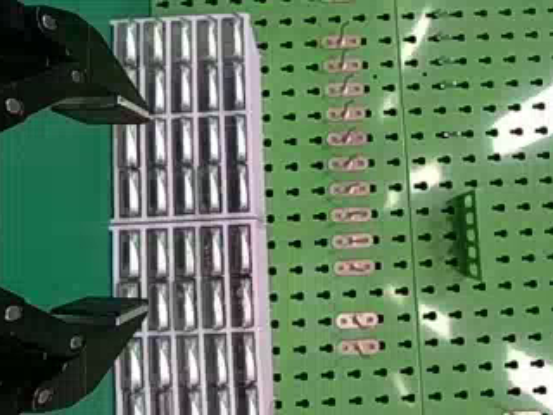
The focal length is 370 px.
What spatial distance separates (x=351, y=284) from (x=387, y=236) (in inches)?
4.56

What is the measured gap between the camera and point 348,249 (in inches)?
27.74

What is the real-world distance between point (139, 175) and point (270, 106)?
29.1 cm

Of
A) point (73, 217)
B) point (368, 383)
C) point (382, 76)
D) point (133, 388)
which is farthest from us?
point (382, 76)

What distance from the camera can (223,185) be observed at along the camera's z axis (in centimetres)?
58.1

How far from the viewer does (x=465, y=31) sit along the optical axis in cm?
72.2

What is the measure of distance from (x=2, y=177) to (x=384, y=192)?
1.888 ft

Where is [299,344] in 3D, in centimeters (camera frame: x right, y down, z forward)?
(4.5, 25.9, 69.9)

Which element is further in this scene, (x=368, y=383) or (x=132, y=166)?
(x=368, y=383)

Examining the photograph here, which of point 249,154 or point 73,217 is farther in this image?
point 249,154

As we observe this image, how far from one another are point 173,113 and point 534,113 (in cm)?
68.0

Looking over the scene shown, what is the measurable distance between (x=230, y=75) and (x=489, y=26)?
540 millimetres

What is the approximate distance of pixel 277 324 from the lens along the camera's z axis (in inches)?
28.06

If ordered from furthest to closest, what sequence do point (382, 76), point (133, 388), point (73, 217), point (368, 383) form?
point (382, 76)
point (368, 383)
point (133, 388)
point (73, 217)

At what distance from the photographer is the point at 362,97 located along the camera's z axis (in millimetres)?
729

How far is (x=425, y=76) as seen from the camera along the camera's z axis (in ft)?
2.367

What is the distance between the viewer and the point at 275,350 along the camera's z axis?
70.9cm

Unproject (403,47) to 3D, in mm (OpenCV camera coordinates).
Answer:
(255, -322, 730)

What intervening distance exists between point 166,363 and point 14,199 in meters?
0.307

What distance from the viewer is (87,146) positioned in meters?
0.550

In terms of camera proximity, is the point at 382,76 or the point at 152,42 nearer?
the point at 152,42

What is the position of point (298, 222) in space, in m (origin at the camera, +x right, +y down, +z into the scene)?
(0.043, 0.028, 0.719)

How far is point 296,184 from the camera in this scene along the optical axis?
727 millimetres
